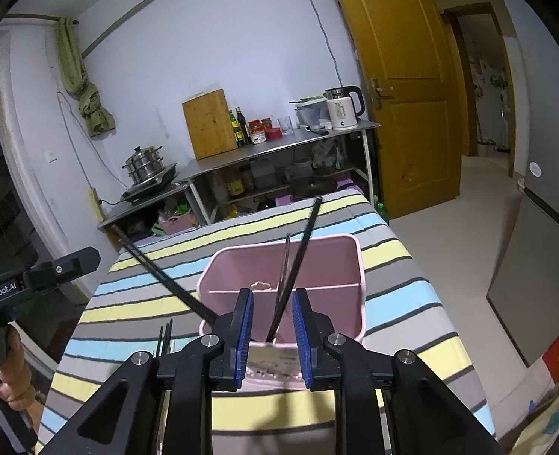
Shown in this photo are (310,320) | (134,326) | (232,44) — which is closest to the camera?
(310,320)

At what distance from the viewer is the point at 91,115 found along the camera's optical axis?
1.131 m

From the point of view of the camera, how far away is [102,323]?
0.378 meters

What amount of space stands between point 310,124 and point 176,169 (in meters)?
1.006

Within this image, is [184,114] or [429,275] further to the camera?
[184,114]

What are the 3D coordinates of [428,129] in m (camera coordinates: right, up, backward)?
(1.020, 0.677, -1.242)

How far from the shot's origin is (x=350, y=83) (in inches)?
54.59

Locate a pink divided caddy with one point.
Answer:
[359,278]

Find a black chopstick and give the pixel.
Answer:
[302, 248]

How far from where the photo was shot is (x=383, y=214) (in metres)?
1.349

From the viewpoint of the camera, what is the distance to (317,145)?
1393 millimetres

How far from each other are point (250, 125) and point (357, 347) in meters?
1.578

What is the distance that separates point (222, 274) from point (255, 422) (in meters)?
0.177

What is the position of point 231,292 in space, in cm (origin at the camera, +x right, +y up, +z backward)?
(-4.6, -6.2, -21.2)

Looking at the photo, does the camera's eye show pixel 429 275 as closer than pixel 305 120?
Yes

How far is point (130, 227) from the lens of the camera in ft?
4.546

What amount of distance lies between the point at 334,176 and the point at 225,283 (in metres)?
1.366

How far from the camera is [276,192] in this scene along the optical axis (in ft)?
5.256

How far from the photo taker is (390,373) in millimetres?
61
